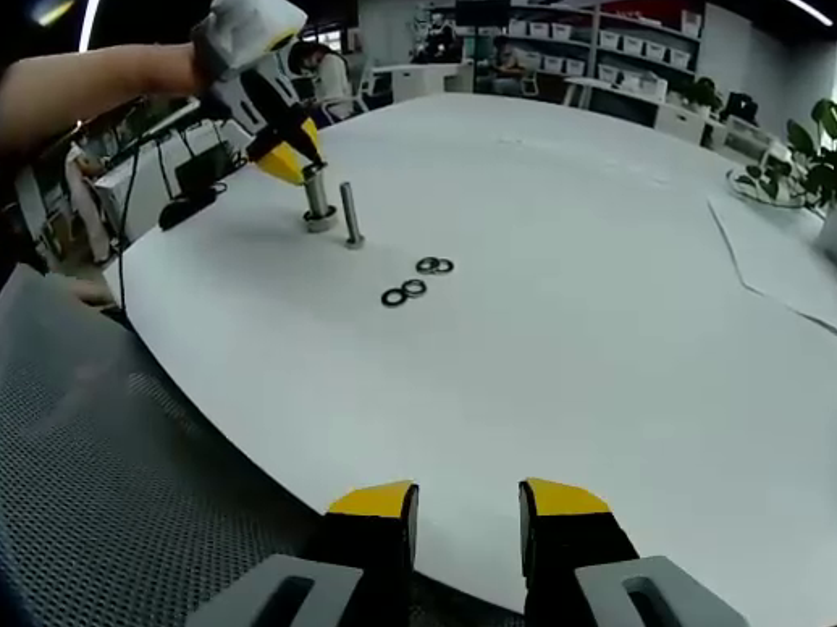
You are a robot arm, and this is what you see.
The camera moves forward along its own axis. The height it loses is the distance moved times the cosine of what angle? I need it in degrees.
46
